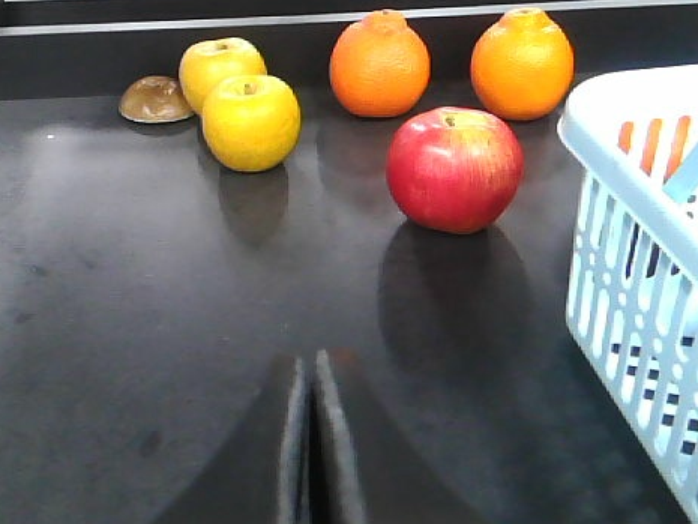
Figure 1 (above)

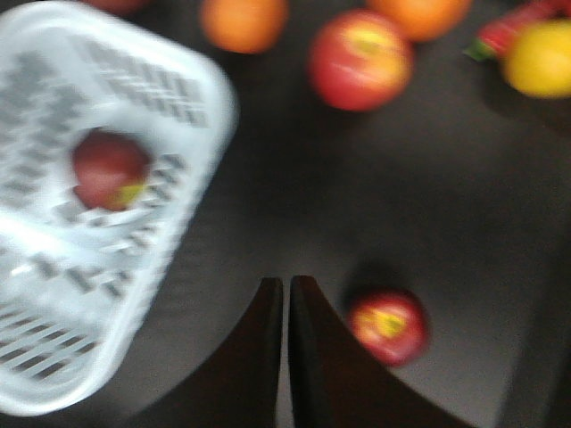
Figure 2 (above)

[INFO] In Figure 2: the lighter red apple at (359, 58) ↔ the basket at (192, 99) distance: 6 inches
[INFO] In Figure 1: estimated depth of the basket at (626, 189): 13 inches
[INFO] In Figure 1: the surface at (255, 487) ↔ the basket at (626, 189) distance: 11 inches
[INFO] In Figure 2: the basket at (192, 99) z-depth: 14 inches
